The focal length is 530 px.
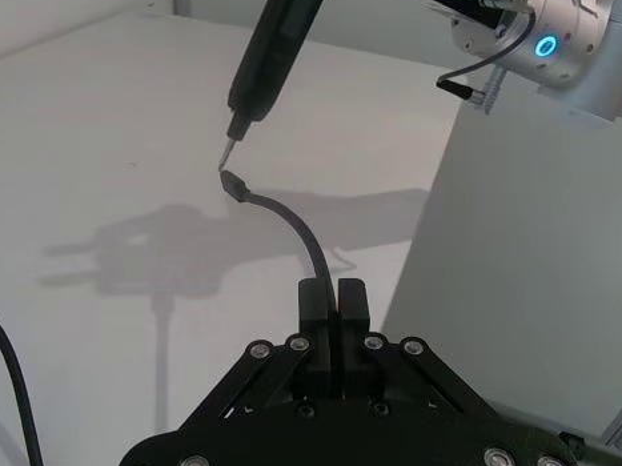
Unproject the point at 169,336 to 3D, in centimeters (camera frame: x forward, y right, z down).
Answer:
(28.3, -7.6, 5.6)

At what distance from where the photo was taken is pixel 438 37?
0.731 meters

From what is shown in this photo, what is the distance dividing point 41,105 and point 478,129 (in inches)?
22.06

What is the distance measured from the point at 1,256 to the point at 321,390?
270 millimetres

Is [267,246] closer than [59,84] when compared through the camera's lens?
Yes

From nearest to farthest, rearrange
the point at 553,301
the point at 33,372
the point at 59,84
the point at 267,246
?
the point at 33,372 → the point at 267,246 → the point at 59,84 → the point at 553,301

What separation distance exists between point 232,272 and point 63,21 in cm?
51.3

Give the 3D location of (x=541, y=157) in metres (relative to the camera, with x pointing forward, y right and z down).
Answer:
(0.739, 0.326, -0.107)

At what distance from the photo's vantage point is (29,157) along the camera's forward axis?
42.1 cm

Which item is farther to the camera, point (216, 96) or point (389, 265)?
point (216, 96)

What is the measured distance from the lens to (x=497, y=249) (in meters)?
0.830

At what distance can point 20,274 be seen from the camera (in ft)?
1.020

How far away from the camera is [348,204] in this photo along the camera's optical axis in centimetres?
40.4

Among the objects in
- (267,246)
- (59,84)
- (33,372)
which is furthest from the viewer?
(59,84)

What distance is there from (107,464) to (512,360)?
0.834 meters

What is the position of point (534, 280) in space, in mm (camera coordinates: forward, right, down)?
(831, 357, 75)

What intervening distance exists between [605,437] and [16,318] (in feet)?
3.249

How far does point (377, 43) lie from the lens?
30.31 inches

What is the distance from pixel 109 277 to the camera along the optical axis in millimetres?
317

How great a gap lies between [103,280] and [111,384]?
7.9cm

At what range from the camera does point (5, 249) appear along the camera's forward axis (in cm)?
32.9

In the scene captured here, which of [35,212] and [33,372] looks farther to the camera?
[35,212]

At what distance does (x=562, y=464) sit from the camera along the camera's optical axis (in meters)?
0.092
